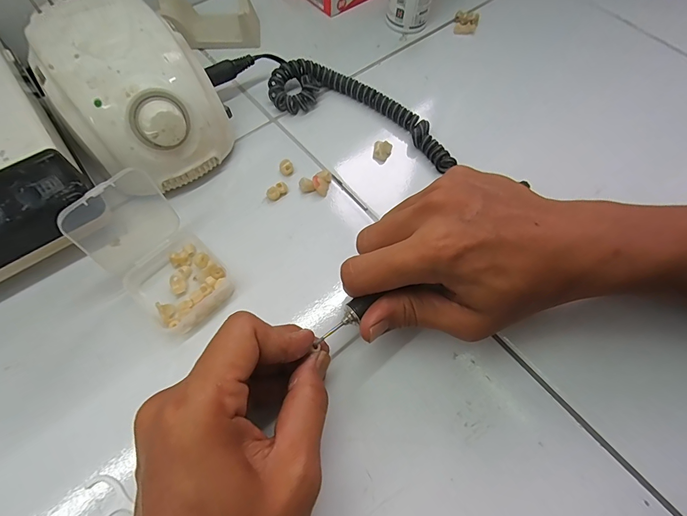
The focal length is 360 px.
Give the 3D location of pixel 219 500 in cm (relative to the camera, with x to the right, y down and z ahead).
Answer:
(-4.7, 9.2, 13.9)

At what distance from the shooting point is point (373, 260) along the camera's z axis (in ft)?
0.659

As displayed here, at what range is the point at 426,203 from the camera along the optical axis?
202mm

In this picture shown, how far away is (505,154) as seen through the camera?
2.702ft

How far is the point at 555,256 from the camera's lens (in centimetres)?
19.4

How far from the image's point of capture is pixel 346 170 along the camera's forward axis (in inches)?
12.06

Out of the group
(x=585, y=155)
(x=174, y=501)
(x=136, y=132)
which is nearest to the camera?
(x=174, y=501)

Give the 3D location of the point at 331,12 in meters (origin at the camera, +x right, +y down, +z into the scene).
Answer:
(-0.013, -0.266, 0.394)

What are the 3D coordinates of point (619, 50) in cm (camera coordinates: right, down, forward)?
(34.7, -26.0, 45.8)

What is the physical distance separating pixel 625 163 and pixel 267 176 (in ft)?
2.006

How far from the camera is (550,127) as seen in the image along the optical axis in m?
0.679

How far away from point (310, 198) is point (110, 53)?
16.3 centimetres

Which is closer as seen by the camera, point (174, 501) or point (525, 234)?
point (174, 501)

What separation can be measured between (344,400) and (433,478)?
0.066 m

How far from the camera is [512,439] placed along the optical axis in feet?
0.724

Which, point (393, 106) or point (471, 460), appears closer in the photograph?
point (471, 460)

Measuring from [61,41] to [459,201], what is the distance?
0.904 ft

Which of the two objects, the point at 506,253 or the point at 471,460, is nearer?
the point at 506,253

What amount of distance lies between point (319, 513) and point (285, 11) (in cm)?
47.0

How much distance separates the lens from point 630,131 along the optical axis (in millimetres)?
542

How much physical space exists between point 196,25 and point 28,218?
26.6 centimetres

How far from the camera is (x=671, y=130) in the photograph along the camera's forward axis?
485mm

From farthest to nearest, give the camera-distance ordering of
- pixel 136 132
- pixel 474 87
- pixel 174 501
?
pixel 474 87 → pixel 136 132 → pixel 174 501
